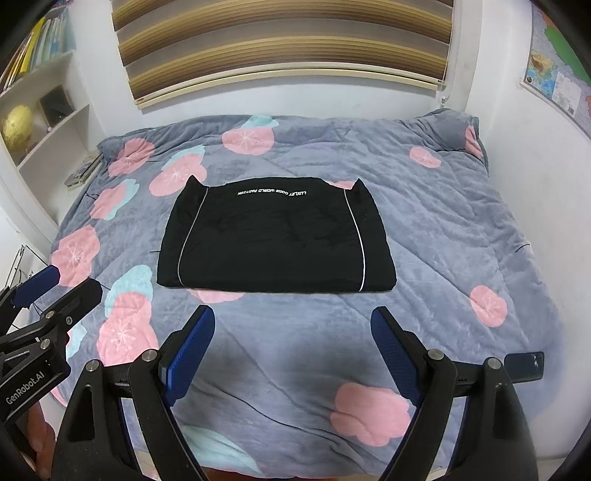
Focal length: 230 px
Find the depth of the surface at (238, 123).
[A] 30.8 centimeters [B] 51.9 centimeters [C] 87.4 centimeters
C
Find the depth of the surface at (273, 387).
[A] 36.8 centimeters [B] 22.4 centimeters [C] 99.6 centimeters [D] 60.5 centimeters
A
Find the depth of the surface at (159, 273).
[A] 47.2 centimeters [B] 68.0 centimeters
A
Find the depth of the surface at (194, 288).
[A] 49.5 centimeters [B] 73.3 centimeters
A
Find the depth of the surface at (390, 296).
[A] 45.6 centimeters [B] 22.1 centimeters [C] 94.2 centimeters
A
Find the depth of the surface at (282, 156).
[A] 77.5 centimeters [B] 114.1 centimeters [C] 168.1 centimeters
A
